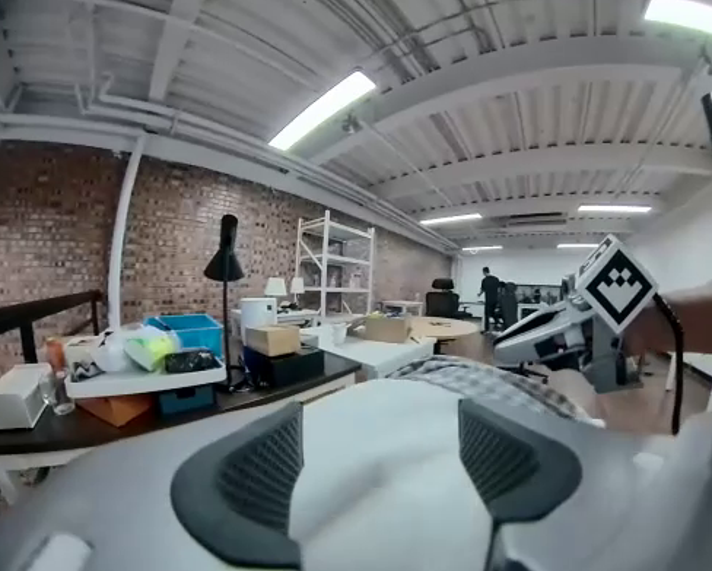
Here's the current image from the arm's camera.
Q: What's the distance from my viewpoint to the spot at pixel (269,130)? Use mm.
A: 2395
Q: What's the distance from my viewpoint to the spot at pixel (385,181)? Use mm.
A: 3750
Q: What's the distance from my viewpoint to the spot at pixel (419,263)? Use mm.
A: 5717
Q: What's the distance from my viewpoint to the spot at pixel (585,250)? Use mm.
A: 3694
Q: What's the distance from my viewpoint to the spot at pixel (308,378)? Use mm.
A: 691
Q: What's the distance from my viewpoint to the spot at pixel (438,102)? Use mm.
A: 1488
